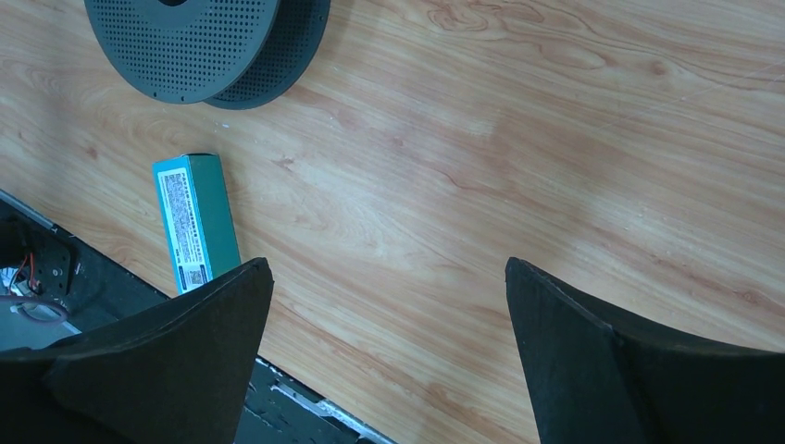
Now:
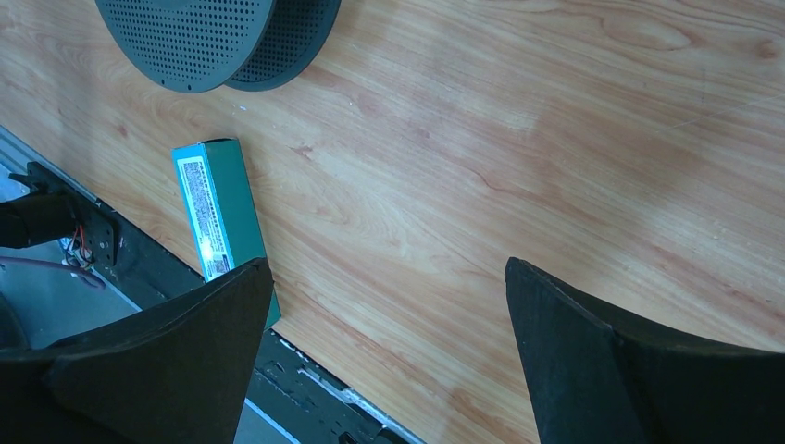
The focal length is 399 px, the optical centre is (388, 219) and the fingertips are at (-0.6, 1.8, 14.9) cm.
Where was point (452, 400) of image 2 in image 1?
[428, 397]
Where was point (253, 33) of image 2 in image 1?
[251, 49]
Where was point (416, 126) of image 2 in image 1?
[391, 136]
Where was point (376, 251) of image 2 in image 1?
[353, 253]
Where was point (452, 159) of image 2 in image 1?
[423, 163]
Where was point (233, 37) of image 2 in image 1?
[231, 53]
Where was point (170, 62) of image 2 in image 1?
[165, 76]
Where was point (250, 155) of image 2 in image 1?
[230, 170]
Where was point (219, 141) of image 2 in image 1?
[202, 155]
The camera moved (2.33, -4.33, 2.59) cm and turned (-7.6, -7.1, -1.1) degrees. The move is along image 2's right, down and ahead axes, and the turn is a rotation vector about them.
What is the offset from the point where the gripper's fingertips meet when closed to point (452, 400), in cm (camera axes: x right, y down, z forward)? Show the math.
Same point in image 1: (428, 397)
Lens distortion: small
Corrected for the turn = (428, 397) rotated by (7.6, 7.1, 1.1) degrees = (473, 341)
Parallax in y = 341 - 400 = -59 px
Pixels from centre = 341 - 219 = 122 px
Depth = (focal length · move down - pixels from centre · move ahead) / parallax = (399 · (-4.33) - 122 · 2.59) / (-59) = (-1727.67 - 315.98) / (-59) = -2043.65 / (-59) = 34.6 cm
Right of the camera ≈ 5.6 cm
Down from the camera ≈ 15.9 cm
Offset = (right, down, depth) - fingertips = (5.6, 15.9, 34.6) - (-0.6, 1.8, 14.9) = (6.2, 14.1, 19.7) cm
Is that point where the fingertips would close? no
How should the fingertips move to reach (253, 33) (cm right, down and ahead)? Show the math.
Same point in image 1: (251, 49)
Lens distortion: small
Corrected for the turn = (251, 49) rotated by (7.6, 7.1, 1.1) degrees = (301, -13)
Parallax in x = 301 - 253 = 48 px
Pixels from centre = 301 - 388 = -87 px
Depth = (focal length · move right - pixels from centre · move ahead) / parallax = (399 · 2.33 - (-87) · 2.59) / 48 = (929.67 - (-225.33)) / 48 = 1155 / 48 = 24.1 cm
Right of the camera ≈ -8.3 cm
Down from the camera ≈ -11.4 cm
Offset = (right, down, depth) - fingertips = (-8.3, -11.4, 24.1) - (-0.6, 1.8, 14.9) = (-7.7, -13.2, 9.2) cm
Is that point where the fingertips would close? no
